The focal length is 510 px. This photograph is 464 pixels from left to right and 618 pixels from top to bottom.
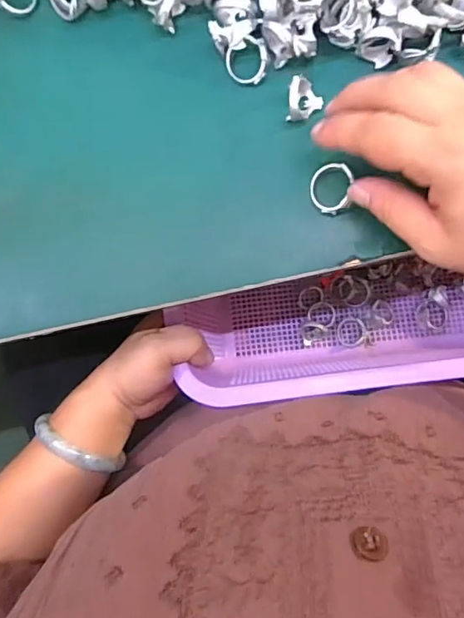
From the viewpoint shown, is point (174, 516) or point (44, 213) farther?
point (44, 213)

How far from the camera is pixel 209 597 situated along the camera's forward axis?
0.176 metres

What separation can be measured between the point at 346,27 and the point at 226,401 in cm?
24.0

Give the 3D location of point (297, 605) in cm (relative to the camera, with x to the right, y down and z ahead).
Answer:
(2.2, 10.2, 17.5)

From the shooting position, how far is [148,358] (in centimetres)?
33.5

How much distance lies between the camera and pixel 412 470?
21.2cm

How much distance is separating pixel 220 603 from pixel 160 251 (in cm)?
19.2

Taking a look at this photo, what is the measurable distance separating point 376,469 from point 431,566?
4.2 centimetres

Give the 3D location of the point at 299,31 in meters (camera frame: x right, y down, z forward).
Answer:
(0.037, -0.152, 0.275)

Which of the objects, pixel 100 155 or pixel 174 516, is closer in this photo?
pixel 174 516

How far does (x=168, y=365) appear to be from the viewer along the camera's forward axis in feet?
1.112

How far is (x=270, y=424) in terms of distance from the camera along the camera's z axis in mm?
257

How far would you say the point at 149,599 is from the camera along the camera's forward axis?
177 mm

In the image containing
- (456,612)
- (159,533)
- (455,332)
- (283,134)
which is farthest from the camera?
(455,332)

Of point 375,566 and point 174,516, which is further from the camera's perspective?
point 174,516

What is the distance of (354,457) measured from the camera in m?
0.225

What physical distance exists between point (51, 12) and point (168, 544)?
1.001ft

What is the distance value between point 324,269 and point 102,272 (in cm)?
13.2

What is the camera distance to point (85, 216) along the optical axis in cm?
30.8

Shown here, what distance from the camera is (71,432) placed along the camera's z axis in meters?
0.341

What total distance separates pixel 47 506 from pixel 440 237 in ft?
0.918

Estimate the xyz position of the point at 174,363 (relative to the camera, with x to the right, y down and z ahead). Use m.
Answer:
(-0.039, 0.036, 0.339)

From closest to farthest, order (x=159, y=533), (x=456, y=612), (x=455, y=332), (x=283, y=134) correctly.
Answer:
(x=456, y=612) < (x=159, y=533) < (x=283, y=134) < (x=455, y=332)
